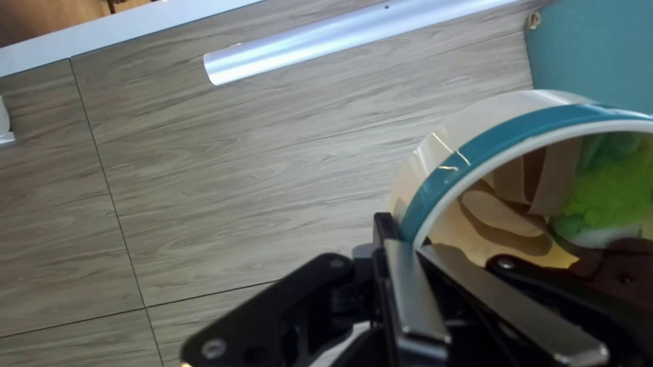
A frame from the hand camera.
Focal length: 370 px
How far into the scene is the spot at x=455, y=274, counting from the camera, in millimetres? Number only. 112
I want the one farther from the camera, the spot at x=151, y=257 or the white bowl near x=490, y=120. spot at x=151, y=257
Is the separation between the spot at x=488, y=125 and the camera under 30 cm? yes
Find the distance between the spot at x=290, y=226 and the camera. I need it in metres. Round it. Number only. 1.48
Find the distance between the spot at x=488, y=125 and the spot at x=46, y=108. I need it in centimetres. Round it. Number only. 185
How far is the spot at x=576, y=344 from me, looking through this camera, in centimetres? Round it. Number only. 8
